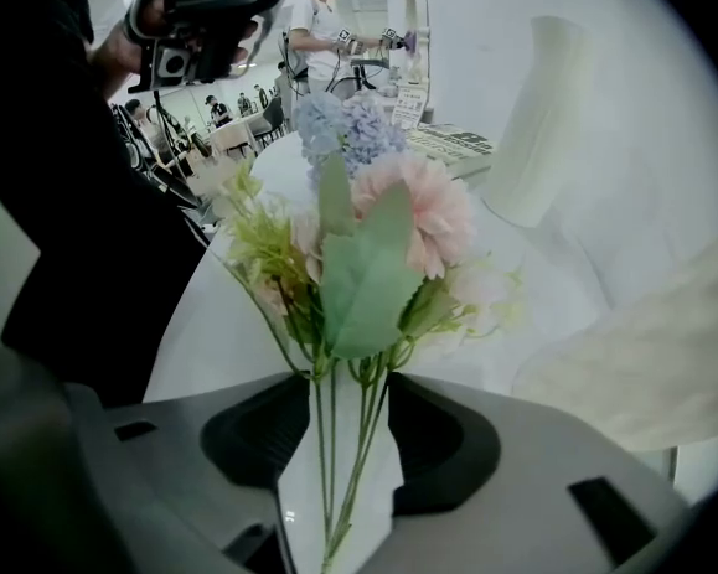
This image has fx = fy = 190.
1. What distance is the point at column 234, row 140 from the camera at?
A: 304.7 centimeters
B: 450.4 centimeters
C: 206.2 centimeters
C
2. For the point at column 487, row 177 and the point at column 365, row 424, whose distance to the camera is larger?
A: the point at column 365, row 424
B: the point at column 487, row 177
B
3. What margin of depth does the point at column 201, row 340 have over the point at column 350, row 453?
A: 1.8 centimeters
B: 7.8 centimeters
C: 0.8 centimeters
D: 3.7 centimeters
D
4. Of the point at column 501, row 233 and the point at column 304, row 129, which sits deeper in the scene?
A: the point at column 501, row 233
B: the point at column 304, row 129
A
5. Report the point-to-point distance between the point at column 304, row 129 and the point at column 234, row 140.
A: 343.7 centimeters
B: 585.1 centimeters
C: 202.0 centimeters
A
